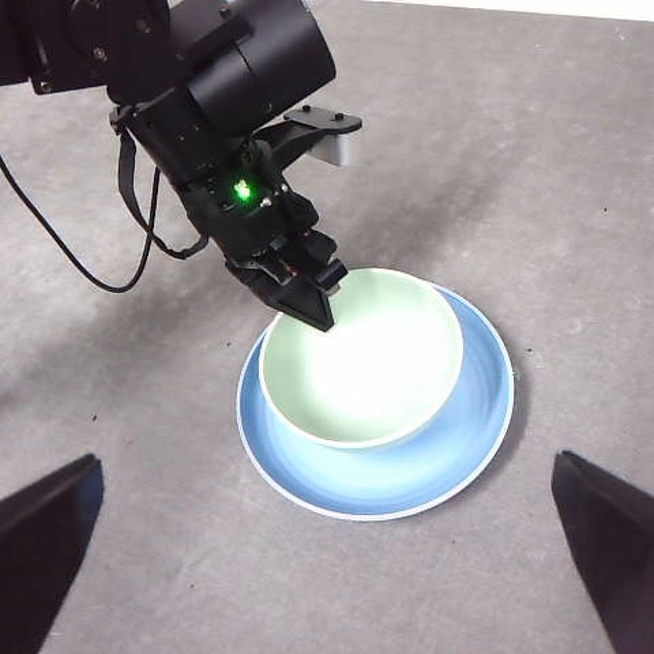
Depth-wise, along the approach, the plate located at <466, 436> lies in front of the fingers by 0.265 metres.
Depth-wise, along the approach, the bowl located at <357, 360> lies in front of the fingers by 0.311 metres.
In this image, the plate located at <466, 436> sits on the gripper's right.
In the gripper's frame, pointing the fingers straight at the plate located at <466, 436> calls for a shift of 0.097 metres right and 0.155 metres down.
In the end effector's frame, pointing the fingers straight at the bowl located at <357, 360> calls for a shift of 0.023 metres right and 0.118 metres down.
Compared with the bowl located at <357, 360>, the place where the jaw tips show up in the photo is lower.
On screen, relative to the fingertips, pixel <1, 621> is lower.
